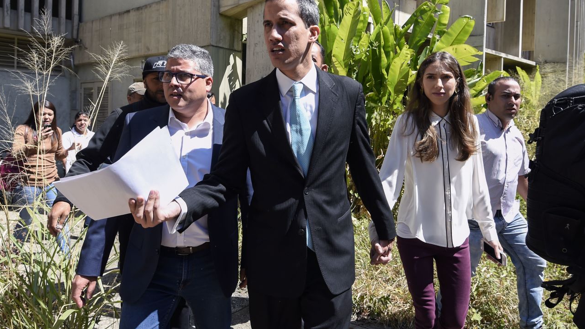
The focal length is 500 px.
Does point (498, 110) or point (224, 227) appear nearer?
point (224, 227)

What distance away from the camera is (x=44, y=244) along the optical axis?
342 centimetres

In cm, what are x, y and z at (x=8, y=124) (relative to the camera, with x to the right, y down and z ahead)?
(-194, -27, 340)

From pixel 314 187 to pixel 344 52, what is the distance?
4.58 m

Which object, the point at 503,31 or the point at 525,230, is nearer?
the point at 525,230

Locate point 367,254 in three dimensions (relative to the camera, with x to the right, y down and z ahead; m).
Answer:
(0.79, 0.95, 5.21)

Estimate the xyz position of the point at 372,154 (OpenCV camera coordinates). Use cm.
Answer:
(41, -5, 255)

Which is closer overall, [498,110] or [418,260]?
[418,260]

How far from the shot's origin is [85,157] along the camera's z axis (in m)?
2.98

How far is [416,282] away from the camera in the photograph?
3.16 metres

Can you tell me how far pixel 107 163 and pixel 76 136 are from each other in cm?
423

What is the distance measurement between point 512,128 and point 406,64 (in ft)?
8.86

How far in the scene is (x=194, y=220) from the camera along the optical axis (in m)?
2.20

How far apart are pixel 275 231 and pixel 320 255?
0.23m

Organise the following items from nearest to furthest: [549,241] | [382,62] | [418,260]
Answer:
[549,241] → [418,260] → [382,62]

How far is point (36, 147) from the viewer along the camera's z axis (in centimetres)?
342

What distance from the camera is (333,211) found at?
2.36 m

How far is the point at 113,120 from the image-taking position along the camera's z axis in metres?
3.18

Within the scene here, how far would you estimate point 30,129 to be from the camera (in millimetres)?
4143

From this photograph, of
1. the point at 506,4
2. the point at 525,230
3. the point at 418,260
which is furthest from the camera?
the point at 506,4

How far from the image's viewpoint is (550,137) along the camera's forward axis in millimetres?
2182

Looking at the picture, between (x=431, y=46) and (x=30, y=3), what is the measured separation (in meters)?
10.4

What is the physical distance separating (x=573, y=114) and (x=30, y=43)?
40.3 feet
